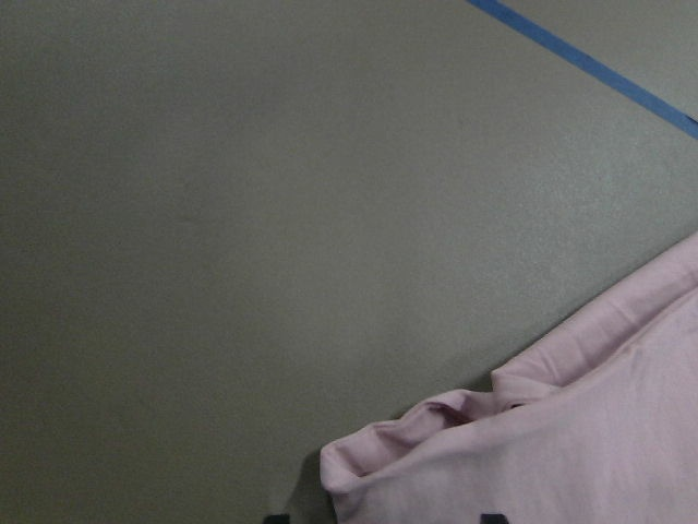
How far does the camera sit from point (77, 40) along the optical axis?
0.204 metres

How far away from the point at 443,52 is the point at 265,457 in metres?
0.189

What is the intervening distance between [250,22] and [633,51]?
0.624 feet

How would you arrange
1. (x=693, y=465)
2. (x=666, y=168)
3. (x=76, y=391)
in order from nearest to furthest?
(x=76, y=391) < (x=693, y=465) < (x=666, y=168)

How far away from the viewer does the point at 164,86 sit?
0.204 meters

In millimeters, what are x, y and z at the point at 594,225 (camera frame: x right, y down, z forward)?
(107, -17, 222)

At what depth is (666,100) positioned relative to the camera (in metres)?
0.251

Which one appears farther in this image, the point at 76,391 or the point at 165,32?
the point at 165,32

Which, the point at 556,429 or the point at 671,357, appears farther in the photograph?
the point at 671,357

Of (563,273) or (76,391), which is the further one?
(563,273)

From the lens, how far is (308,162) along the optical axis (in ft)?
0.677

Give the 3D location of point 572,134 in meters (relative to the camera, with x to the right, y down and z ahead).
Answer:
(0.103, -0.060, 0.234)

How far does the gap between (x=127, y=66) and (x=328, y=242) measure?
109 mm

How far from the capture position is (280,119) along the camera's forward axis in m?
0.209

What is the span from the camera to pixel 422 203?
0.692ft

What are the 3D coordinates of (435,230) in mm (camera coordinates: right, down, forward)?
(35, -14, 209)

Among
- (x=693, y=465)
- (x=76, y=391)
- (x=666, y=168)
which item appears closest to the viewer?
(x=76, y=391)

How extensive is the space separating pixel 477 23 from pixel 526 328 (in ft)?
0.482

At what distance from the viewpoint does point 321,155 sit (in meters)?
0.208

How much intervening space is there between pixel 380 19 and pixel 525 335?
15.5cm

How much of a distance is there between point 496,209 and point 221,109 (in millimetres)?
121

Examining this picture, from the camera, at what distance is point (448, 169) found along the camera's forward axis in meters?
0.217

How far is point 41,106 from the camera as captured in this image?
193mm
